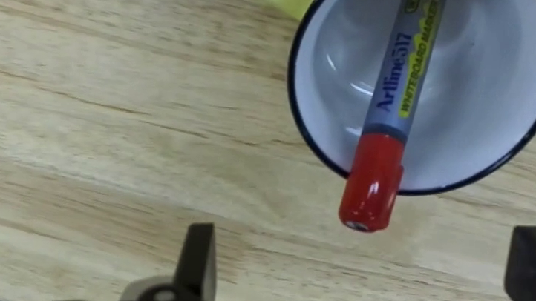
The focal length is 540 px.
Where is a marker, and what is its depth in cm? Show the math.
Location: (370, 193)
Endpoints: (375, 87), (418, 99)
Apparent span = √((418 - 375)² + (99 - 87)²) = 45 px
Real span ≈ 1.7 cm
Distance = focal length × real span / apparent span = 540 × 1.7 / 45 = 20.4 cm
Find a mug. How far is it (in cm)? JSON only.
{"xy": [495, 61], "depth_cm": 23.3}
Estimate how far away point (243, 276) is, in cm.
36.5
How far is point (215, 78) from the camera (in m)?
0.298
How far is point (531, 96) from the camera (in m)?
0.205
